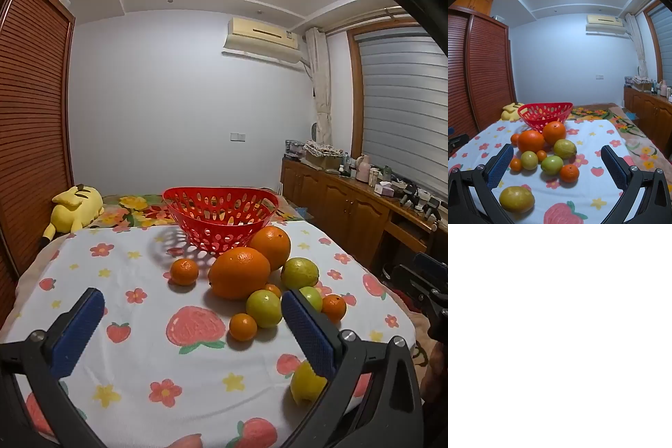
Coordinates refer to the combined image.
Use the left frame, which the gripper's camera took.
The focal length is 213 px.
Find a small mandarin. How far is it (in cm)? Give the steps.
Location: (184, 271)
Endpoints: (169, 271), (199, 272)
Size in pixels = √((199 - 169)² + (272 - 271)²) = 30 px
True size ≈ 4.7 cm
Distance from the camera = focal length × true size / size in pixels = 213 × 4.7 / 30 = 33.4 cm
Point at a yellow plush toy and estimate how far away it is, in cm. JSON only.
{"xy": [76, 207], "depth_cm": 94.5}
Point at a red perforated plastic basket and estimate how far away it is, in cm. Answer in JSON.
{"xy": [219, 214], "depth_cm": 55.1}
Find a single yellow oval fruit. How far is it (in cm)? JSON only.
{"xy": [307, 383], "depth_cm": 13.7}
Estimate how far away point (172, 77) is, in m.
1.76
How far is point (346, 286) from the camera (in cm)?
32.0
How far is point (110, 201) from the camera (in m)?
1.38
